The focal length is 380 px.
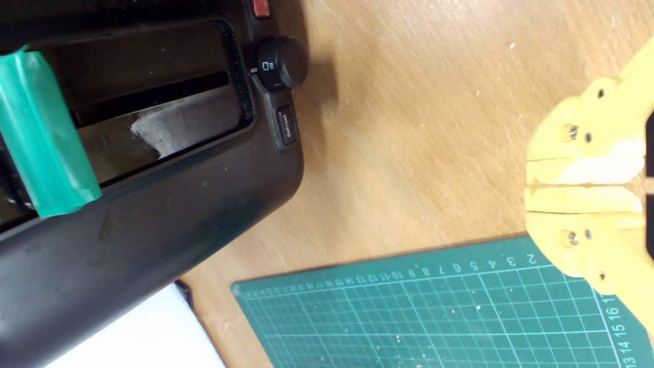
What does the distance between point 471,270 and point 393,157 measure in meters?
0.111

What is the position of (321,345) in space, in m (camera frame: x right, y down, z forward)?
(0.007, 0.191, 0.480)

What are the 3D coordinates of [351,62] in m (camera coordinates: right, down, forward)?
(0.028, -0.102, 0.295)

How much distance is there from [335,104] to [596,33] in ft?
0.587

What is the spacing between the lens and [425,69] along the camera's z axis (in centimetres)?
26.5

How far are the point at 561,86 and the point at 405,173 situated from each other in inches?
4.70

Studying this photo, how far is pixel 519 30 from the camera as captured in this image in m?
0.225

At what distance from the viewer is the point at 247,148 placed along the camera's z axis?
256 mm

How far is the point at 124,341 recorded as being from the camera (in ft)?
1.808

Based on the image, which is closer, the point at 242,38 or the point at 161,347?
the point at 242,38

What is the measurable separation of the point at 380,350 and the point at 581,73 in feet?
1.059

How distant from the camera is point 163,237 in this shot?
0.683 feet

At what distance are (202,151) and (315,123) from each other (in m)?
0.139

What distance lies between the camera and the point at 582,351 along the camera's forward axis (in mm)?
280

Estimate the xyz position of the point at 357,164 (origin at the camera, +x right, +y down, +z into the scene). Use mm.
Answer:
(37, -26, 332)

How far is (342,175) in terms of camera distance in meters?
0.348

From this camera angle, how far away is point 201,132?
224mm

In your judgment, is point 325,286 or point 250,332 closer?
point 325,286

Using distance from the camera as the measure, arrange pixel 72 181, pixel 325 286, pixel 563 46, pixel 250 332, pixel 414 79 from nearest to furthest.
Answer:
1. pixel 72 181
2. pixel 563 46
3. pixel 414 79
4. pixel 325 286
5. pixel 250 332

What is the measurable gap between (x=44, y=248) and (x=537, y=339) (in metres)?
0.332

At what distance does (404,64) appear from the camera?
272 mm

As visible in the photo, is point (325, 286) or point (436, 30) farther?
point (325, 286)

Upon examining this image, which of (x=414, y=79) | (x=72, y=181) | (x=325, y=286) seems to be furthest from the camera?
(x=325, y=286)
